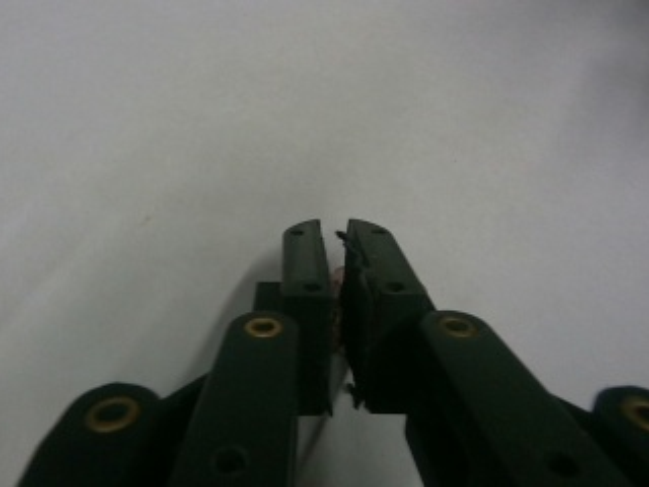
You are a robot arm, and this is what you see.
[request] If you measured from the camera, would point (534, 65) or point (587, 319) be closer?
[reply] Point (587, 319)
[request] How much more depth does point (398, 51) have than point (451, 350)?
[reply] About 87 millimetres
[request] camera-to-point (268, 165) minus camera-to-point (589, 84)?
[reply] About -29 millimetres
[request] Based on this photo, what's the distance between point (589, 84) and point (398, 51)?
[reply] About 66 millimetres
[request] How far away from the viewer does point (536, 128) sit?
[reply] About 145 millimetres
